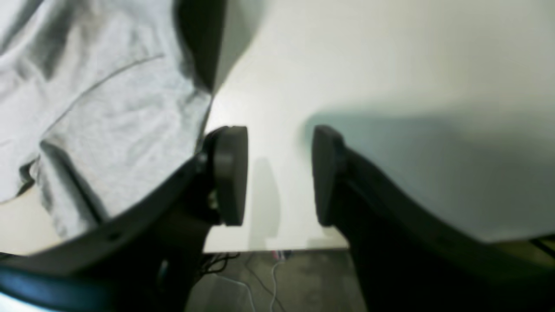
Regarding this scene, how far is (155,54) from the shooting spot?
0.534ft

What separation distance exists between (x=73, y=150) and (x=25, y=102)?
6.5cm

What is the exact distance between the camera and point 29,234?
266mm

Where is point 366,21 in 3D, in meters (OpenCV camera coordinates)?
(0.044, -0.068, 0.119)

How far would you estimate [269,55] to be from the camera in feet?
0.443

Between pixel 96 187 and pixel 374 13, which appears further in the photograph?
pixel 96 187

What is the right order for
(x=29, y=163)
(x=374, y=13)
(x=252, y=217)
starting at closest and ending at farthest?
(x=374, y=13)
(x=252, y=217)
(x=29, y=163)

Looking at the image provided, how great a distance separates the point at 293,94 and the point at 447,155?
0.284 ft

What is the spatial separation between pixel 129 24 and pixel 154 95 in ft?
0.164

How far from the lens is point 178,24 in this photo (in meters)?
0.151

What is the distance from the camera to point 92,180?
8.34 inches

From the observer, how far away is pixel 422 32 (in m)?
0.113

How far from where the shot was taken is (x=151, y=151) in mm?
183

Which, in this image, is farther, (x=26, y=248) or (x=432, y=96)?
(x=26, y=248)

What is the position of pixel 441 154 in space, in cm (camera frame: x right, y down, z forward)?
(8.4, -0.1, 12.1)

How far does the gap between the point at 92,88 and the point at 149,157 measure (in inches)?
2.88

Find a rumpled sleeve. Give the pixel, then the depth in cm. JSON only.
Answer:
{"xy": [108, 108], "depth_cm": 18.7}

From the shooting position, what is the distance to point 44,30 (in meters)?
0.185
